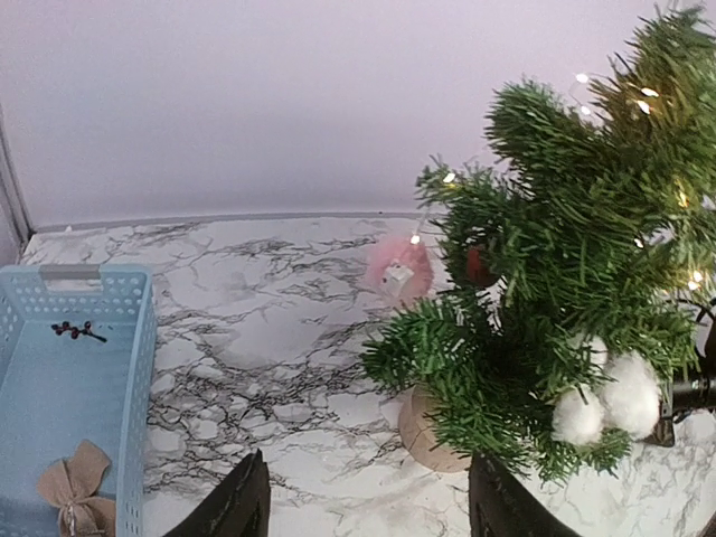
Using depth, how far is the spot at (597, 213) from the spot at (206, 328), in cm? 40.7cm
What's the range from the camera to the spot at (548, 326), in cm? 19.2cm
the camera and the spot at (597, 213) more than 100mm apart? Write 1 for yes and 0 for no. 1
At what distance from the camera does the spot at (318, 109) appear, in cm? 52.6cm
